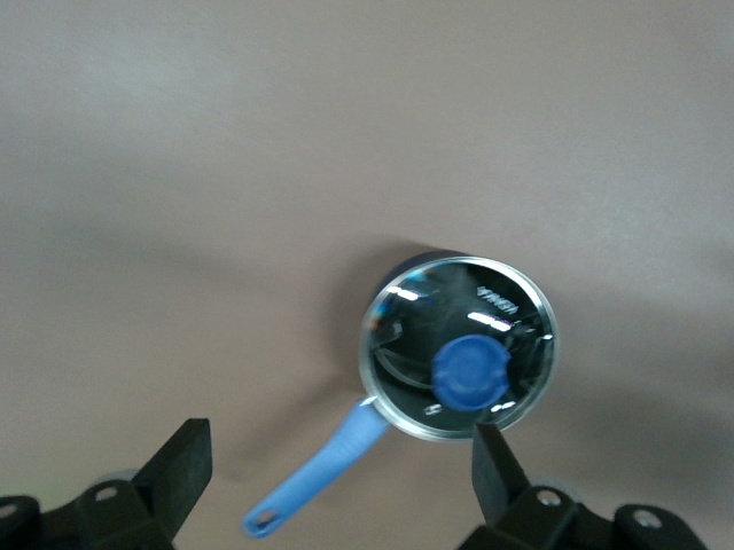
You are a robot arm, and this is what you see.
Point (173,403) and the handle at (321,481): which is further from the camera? point (173,403)
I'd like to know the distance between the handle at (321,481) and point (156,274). 0.264 m
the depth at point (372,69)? 0.419 m
